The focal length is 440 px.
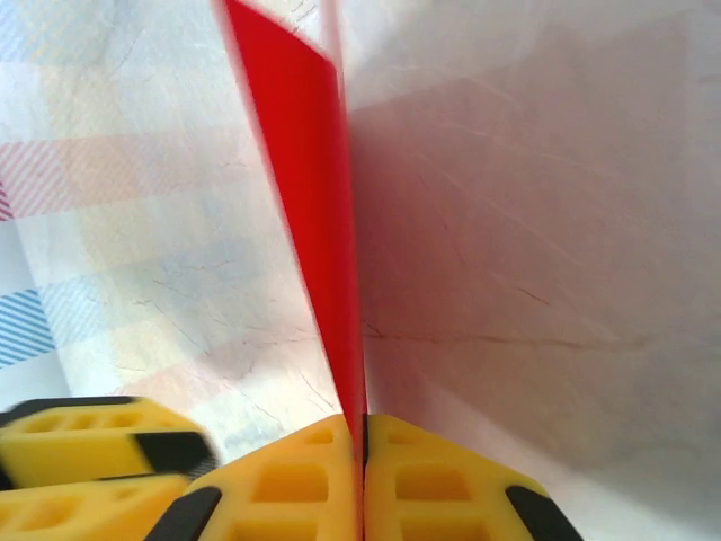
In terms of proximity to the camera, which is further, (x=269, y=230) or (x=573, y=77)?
(x=269, y=230)

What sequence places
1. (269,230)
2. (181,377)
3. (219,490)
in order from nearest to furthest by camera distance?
(219,490) → (269,230) → (181,377)

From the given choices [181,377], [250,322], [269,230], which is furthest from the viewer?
[181,377]

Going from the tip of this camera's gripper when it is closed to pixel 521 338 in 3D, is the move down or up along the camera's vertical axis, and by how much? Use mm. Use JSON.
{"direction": "up", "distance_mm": 22}

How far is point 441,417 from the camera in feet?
0.362

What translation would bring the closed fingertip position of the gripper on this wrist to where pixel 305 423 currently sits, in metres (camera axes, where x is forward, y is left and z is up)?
(0.065, 0.019, -0.019)

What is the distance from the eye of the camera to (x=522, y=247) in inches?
3.28

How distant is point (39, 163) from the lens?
33.2 cm

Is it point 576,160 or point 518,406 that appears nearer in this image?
point 576,160

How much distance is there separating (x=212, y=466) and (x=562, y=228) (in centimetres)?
12.2

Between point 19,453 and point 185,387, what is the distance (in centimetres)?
11.1

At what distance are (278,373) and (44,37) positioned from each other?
23.4 cm

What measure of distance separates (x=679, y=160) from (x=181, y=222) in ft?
0.556

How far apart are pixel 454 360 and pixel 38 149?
35.4 cm

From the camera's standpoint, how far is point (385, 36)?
91 mm

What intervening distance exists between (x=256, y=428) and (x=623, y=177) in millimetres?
169

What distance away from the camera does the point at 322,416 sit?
0.149m

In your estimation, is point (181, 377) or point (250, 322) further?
point (181, 377)

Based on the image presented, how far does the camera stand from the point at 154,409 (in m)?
0.147

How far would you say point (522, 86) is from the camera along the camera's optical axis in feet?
0.247

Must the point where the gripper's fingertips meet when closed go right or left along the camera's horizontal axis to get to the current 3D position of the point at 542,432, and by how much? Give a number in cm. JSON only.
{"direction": "right", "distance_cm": 3.7}

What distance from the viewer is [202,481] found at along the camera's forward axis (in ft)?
0.211

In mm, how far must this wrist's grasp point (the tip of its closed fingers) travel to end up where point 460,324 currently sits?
33

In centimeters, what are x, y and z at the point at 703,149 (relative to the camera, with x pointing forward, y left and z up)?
(6.1, -4.8, 1.7)

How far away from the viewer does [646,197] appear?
6.7 centimetres

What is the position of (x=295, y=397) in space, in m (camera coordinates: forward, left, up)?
(0.158, 0.021, -0.045)

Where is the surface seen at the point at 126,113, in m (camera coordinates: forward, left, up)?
(0.193, 0.100, 0.070)
